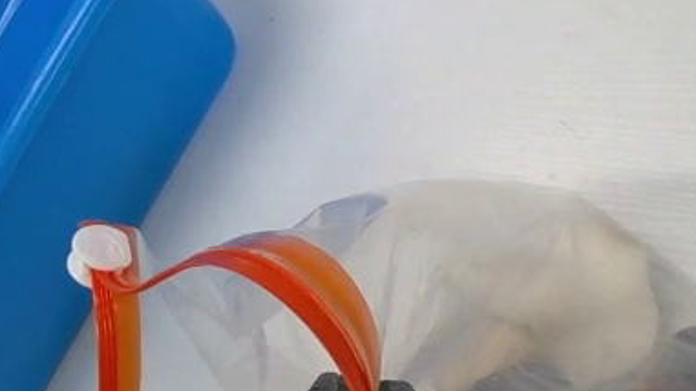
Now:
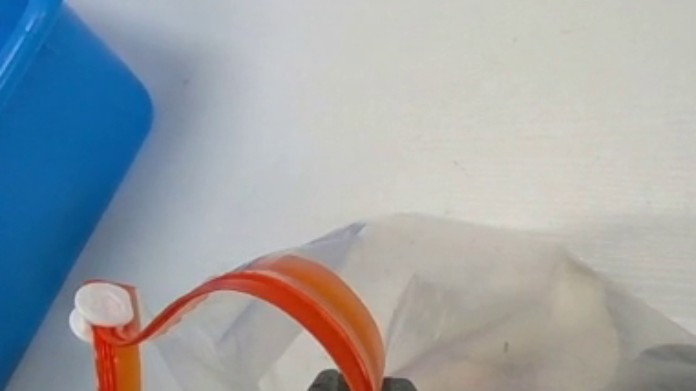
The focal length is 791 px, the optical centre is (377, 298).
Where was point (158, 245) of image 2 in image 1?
[237, 196]
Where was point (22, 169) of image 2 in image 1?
[103, 111]
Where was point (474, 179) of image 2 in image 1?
[583, 146]
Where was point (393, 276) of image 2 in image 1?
[489, 247]
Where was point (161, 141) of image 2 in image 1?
[244, 85]
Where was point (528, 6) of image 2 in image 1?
out of view
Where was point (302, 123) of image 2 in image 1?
[395, 73]
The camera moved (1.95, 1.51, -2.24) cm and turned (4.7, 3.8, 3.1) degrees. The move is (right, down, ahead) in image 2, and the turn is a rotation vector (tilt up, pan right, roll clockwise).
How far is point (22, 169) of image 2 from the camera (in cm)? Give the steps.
Same point in image 1: (103, 111)
Lens distortion: small
With the camera's turn undone = (103, 111) rotated by (-4.7, -3.8, -3.1) degrees = (39, 191)
Parallax in y = 191 - 169 = 22 px
Pixels from centre = 191 - 298 = -107 px
Depth = (focal length · move down - pixels from centre · move ahead) / parallax = (791 · 1.51 - (-107) · (-2.24)) / 22 = (1194.41 - 239.68) / 22 = 954.73 / 22 = 43.4 cm
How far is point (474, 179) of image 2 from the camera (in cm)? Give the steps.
Same point in image 1: (583, 146)
Lens distortion: small
With the camera's turn undone = (583, 146) rotated by (-4.7, -3.8, -3.1) degrees = (519, 205)
Parallax in x = 519 - 474 = 45 px
Pixels from centre = 519 - 377 = 142 px
Depth = (focal length · move right - pixels from centre · move ahead) / parallax = (791 · 1.95 - 142 · (-2.24)) / 45 = (1542.45 - (-318.08)) / 45 = 1860.53 / 45 = 41.3 cm
